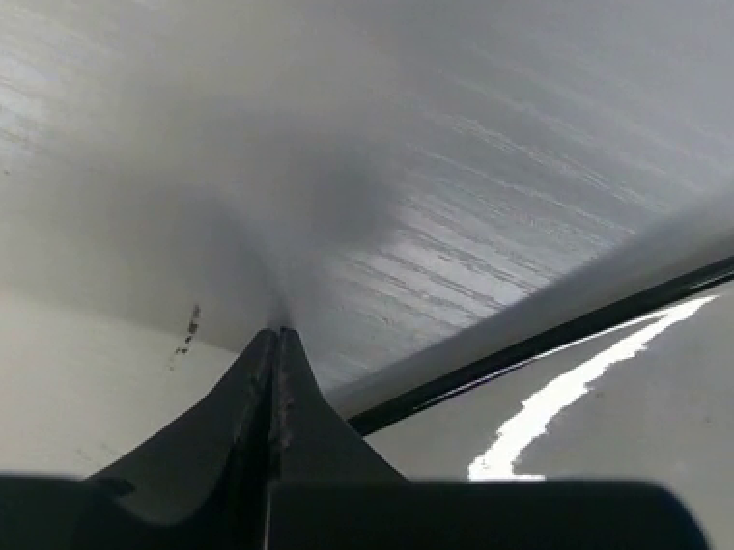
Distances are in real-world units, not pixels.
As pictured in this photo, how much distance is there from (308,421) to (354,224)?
0.048 metres

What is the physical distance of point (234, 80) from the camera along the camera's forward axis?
0.391 feet

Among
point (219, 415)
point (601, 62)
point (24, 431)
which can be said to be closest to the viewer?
point (219, 415)

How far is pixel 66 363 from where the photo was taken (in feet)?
0.472

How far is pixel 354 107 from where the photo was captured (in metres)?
0.124

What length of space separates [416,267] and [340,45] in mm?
43

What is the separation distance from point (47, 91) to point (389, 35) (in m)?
0.055

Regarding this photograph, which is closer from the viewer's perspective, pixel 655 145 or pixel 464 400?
pixel 655 145

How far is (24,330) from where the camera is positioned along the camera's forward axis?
0.456ft

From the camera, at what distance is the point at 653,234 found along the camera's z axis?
0.142m

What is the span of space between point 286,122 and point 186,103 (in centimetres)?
1.7

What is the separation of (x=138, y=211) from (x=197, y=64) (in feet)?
0.093

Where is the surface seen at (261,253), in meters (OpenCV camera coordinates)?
(-0.019, -0.004, 0.136)

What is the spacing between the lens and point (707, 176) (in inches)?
5.41

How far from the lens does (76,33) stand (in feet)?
0.369

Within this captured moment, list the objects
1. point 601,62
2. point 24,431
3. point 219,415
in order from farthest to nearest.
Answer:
point 24,431, point 601,62, point 219,415

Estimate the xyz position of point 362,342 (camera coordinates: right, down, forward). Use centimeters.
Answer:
(-0.1, 1.3, 14.8)

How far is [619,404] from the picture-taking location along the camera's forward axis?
0.163m

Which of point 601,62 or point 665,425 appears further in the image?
point 665,425

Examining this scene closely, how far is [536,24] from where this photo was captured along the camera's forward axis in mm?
120

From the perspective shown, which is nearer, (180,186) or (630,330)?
(180,186)

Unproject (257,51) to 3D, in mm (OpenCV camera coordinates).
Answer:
(-17, -35, 117)
